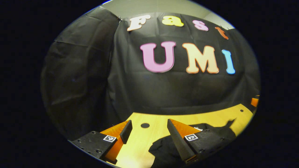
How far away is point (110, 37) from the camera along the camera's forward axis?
54.7 cm

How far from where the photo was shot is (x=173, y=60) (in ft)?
1.817

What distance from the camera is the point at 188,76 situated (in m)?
0.539

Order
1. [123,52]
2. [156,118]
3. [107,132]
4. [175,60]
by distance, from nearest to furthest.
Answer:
[107,132] < [156,118] < [175,60] < [123,52]

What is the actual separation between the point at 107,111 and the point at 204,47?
1.158m

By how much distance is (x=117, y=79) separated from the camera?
69.5 cm

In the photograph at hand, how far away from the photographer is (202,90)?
0.524m

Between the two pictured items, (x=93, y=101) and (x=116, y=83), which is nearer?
(x=93, y=101)

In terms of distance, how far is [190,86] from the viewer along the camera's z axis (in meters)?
0.545

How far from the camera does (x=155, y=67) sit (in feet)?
1.976

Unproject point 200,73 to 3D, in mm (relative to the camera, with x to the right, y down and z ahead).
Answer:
(430, -105, 511)

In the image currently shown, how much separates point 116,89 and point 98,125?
43.6cm

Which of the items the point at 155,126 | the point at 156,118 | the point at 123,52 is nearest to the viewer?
the point at 155,126

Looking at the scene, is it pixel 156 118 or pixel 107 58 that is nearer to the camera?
pixel 156 118

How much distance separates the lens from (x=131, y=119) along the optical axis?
398 mm

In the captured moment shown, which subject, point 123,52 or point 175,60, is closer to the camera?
point 175,60

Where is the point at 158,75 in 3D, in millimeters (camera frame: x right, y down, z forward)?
(70, -92, 600)

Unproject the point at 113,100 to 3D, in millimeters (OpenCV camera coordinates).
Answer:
(-366, 176, 670)

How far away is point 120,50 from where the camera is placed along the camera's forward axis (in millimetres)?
655

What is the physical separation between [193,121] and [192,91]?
0.300 metres

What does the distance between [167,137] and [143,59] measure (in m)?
0.655

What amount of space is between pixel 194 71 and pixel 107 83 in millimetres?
803

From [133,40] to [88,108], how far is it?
2.526 feet
